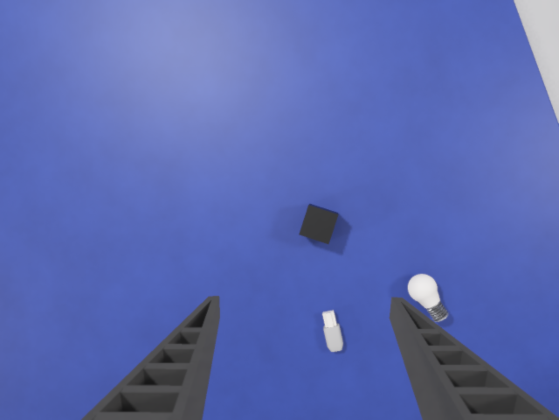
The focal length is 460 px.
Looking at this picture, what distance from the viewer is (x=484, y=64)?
0.46 m

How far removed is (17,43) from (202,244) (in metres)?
0.30

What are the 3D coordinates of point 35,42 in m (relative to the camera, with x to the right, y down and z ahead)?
(-0.268, -0.184, 0.506)

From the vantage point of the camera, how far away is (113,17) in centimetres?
49.5

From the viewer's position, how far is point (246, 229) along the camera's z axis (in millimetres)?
493

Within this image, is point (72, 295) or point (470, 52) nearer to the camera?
point (470, 52)

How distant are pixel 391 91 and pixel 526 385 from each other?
0.33 m

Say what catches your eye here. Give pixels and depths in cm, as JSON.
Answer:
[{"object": "bulb", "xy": [427, 296], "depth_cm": 45.0}, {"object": "plug", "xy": [332, 332], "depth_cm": 47.7}, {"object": "block", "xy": [319, 223], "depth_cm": 45.3}]

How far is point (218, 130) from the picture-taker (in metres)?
0.49

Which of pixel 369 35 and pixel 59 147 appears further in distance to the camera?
pixel 59 147

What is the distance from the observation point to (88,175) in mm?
508

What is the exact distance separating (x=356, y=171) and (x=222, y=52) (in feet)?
0.62

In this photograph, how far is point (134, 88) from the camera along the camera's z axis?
1.631 feet

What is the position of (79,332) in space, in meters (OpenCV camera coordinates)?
(-0.227, 0.138, 0.520)

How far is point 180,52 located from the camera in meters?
0.49

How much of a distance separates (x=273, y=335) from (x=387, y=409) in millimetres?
142

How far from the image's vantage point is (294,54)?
1.565 ft
